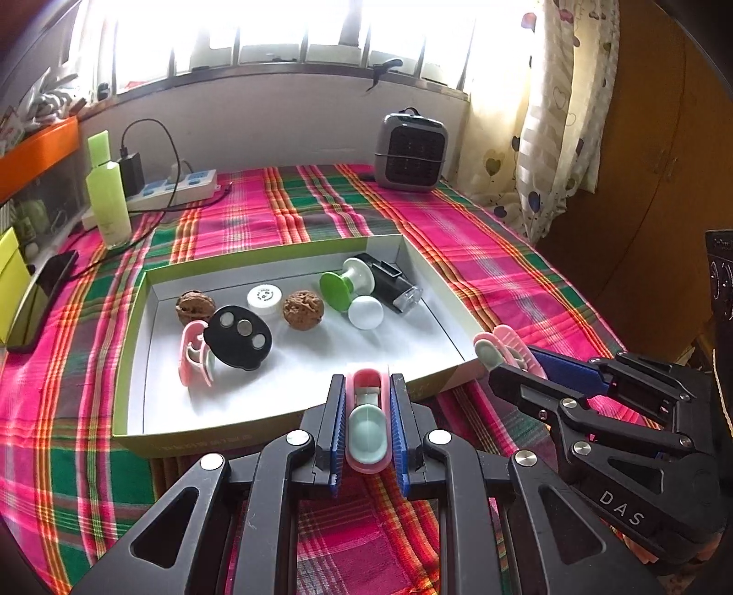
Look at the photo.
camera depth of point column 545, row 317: 10 in
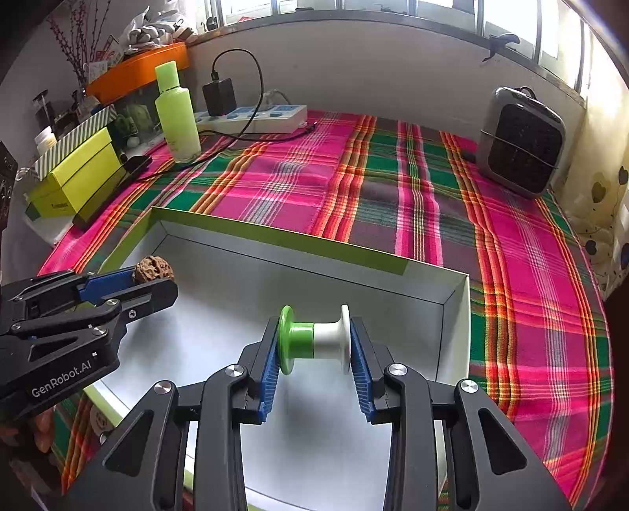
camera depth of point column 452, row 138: 12 in
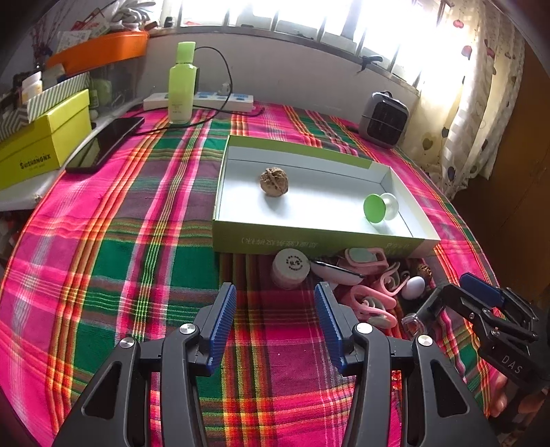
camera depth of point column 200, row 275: 6 in
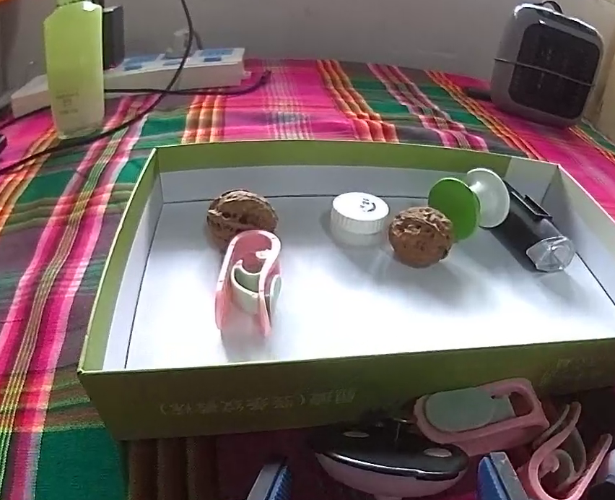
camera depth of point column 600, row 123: 26 in
